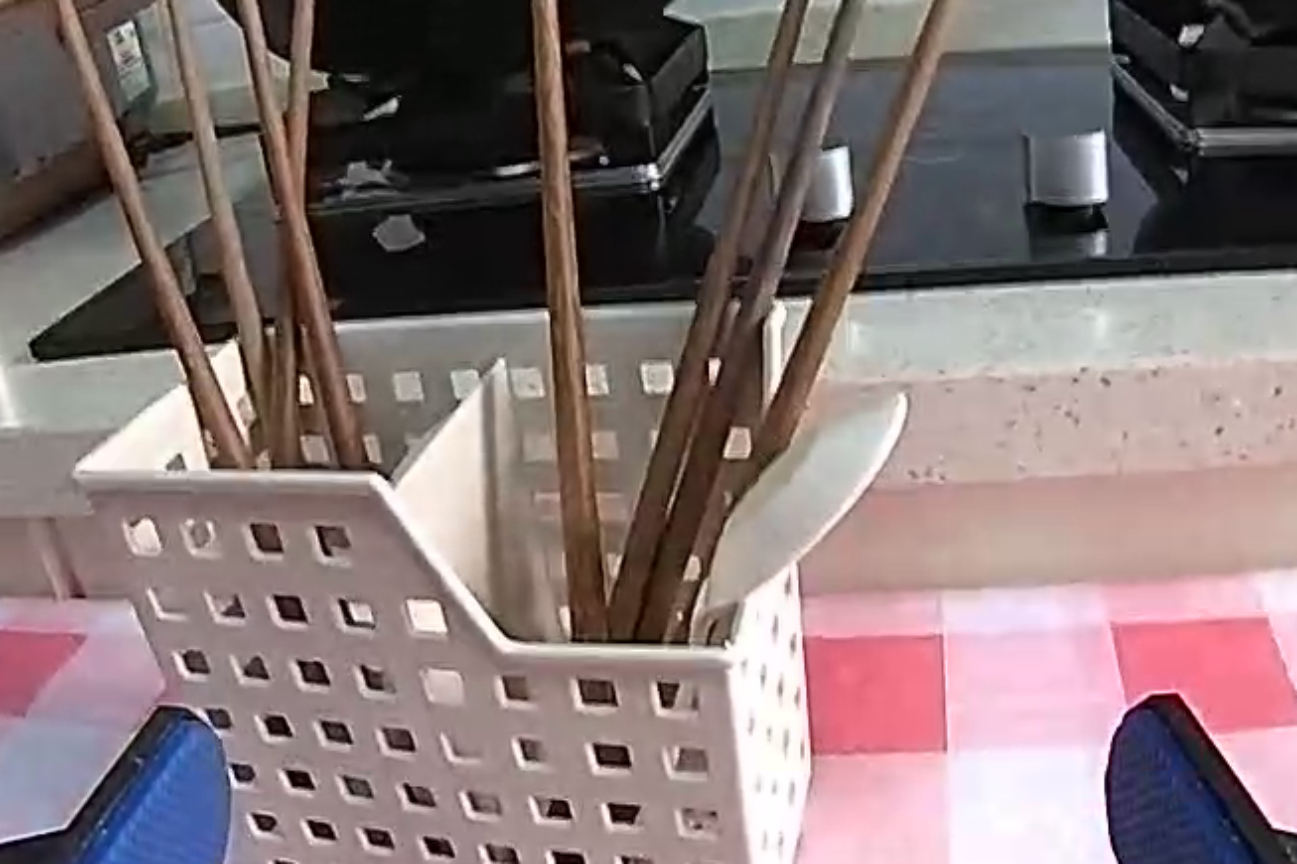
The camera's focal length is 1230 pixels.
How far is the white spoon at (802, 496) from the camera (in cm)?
25.3
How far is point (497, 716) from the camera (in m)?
0.255
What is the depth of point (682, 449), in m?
0.286
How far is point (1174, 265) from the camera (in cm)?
42.3
